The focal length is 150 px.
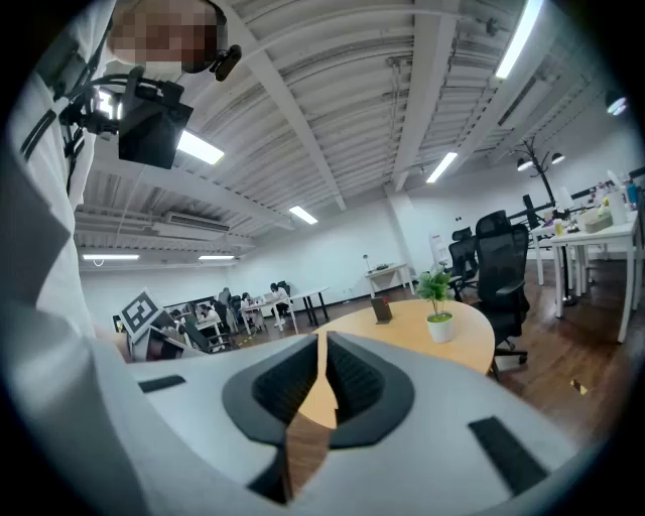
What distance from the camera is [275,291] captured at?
4.073 m

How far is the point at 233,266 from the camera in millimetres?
5611

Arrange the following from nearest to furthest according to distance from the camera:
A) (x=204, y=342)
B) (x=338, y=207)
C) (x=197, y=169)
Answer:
1. (x=204, y=342)
2. (x=197, y=169)
3. (x=338, y=207)

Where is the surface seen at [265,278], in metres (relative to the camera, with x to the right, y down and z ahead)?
(-2.013, 0.820, 5.167)

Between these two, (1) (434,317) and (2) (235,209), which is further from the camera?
(2) (235,209)

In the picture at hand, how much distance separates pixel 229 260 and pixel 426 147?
272.48 inches

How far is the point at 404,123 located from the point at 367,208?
8.395ft

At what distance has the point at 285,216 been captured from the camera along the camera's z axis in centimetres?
428.7

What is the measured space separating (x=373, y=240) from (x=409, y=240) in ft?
3.308

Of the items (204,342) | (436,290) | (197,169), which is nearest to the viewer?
(436,290)

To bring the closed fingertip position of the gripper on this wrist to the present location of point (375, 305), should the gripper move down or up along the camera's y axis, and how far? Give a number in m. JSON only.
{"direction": "down", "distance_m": 0.249}

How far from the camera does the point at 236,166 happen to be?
1956 millimetres

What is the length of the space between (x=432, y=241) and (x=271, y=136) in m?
4.319

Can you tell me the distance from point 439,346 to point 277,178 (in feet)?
10.196

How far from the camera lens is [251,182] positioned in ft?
8.094

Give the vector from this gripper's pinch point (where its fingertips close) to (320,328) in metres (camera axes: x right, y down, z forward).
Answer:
(-0.002, 0.493, 0.970)

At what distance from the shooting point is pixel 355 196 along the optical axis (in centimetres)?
436.4

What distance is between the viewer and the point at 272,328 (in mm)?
3922

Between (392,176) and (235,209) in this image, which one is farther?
(392,176)

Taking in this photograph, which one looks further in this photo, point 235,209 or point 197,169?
point 235,209

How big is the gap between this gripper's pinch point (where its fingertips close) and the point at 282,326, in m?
4.369

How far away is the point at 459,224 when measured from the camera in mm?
3538

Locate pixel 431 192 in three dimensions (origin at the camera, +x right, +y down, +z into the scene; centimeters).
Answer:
(330.6, -189.2, 379.9)

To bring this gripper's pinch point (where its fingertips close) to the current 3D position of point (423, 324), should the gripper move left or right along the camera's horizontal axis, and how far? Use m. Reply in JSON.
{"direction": "right", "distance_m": 0.516}

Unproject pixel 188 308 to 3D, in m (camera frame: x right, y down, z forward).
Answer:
(-4.277, 1.713, 3.792)

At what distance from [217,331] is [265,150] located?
3.601 m

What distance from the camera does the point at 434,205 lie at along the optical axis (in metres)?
3.777
